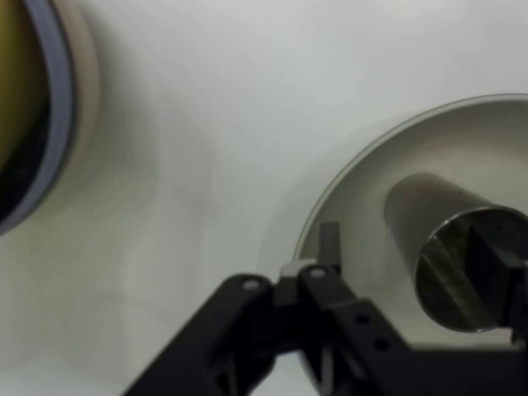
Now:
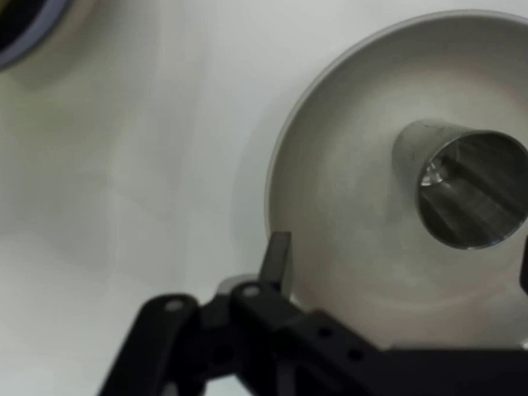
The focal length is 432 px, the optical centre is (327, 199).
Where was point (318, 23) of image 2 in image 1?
[324, 112]
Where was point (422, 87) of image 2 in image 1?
[440, 164]
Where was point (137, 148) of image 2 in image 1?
[149, 259]
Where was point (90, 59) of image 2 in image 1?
[92, 178]
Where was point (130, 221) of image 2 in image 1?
[148, 332]
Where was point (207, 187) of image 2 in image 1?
hidden
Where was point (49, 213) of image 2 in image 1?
[64, 335]
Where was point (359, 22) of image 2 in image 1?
[366, 106]
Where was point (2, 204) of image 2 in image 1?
[15, 332]
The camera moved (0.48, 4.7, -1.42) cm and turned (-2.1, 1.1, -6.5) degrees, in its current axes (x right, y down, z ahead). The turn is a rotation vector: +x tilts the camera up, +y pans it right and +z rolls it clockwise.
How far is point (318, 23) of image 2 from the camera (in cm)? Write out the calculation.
Match in image 1: (324, 112)
Lens distortion: small
With the camera's turn undone = (324, 112) rotated by (2.1, -1.1, 6.5) degrees = (327, 95)
Disparity in y = 95 - 23 = 72 px
Pixels from centre = 95 - 199 = -104 px
Depth = (focal length * move down - pixels from centre * move ahead) / disparity = (432 * 4.7 - (-104) * (-1.42)) / 72 = (2030.4 - 147.68) / 72 = 1882.72 / 72 = 26.1 cm
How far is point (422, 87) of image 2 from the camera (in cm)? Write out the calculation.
Match in image 1: (440, 164)
Lens distortion: small
With the camera's turn undone = (440, 164) rotated by (2.1, -1.1, 6.5) degrees = (436, 161)
Disparity in y = 161 - 87 = 74 px
Pixels from centre = 161 - 199 = -38 px
Depth = (focal length * move down - pixels from centre * move ahead) / disparity = (432 * 4.7 - (-38) * (-1.42)) / 74 = (2030.4 - 53.96) / 74 = 1976.44 / 74 = 26.7 cm
